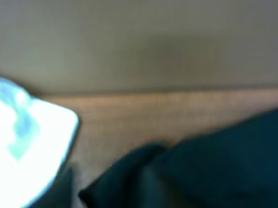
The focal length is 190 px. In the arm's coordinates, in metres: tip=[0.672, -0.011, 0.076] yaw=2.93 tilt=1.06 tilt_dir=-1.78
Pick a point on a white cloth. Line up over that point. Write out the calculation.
White cloth: at (2, 143)
Going straight down, the gripper lands at: (110, 196)
Gap right in the picture ≈ -0.090 m
Gap up in the picture ≈ 0.034 m
Picture right, in the arm's axes = (cos(yaw), sin(yaw)) = (cos(2.93), sin(2.93)) = (-0.978, 0.210)
Picture up, in the arm's axes = (-sin(yaw), cos(yaw)) = (-0.210, -0.978)
Move = gap right × picture right + gap up × picture up = -0.090 × (-0.978, 0.210) + 0.034 × (-0.210, -0.978) = (0.081, -0.052) m
New position = tip + move = (0.672, -0.011) + (0.081, -0.052) = (0.753, -0.063) m
Length of the move = √(0.081² + (-0.052)²) = 0.096 m
Lined up to begin with (within 0.02 m)? 0.096 ≥ 0.02, so no
